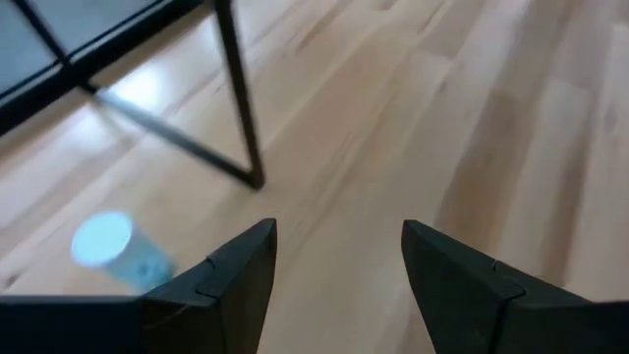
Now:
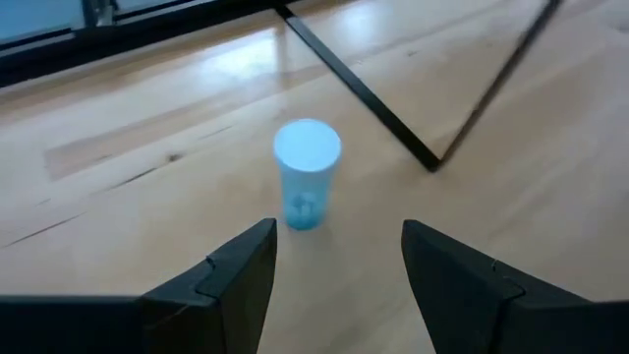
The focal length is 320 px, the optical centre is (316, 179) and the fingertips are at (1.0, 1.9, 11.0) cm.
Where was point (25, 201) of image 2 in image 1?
out of view
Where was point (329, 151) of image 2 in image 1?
[122, 234]
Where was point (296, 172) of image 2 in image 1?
[110, 259]
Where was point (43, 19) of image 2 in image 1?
out of view
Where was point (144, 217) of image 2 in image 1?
out of view
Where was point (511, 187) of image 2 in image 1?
[323, 176]
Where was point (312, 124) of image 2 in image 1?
[103, 217]
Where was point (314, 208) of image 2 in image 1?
[158, 270]
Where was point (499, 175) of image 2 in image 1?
[312, 170]
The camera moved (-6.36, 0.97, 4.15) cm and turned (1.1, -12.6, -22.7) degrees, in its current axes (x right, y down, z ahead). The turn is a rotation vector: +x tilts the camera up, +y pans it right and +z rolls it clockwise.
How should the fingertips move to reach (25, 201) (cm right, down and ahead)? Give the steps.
In image 1: out of view, so can't triangulate
Estimated depth ≈ 16.8 cm
Right of the camera ≈ -15.5 cm
Down from the camera ≈ 1.1 cm
From the fingertips = (right, down, depth) - fingertips = (-15.5, 1.1, 16.8) - (1.0, 1.9, 11.0) = (-16.5, -0.8, 5.8) cm
Between the fingers? no
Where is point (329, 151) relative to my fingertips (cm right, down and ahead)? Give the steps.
In image 1: (122, 234)
Lens distortion: small
With the camera's turn undone = (122, 234) rotated by (-1.1, 12.6, 22.7) degrees = (200, 176)
Disparity in x = 200 - 329 = -129 px
Pixels from centre = 200 - 316 = -116 px
Depth = (focal length · move right - pixels from centre · move ahead) / disparity = (320 · (-6.36) - (-116) · 4.15) / (-129) = (-2035.2 - (-481.4)) / (-129) = -1553.8 / (-129) = 12.0 cm
Right of the camera = (x - centre x) · depth / focal length = (329 - 316) · 12.0 / 320 = 0.5 cm
Down from the camera = (y - centre y) · depth / focal length = (151 - 179) · 12.0 / 320 = -1.1 cm
From the fingertips = (right, down, depth) - fingertips = (0.5, -1.1, 12.0) - (1.0, 1.9, 11.0) = (-0.5, -3.0, 1.0) cm
Between the fingers? no
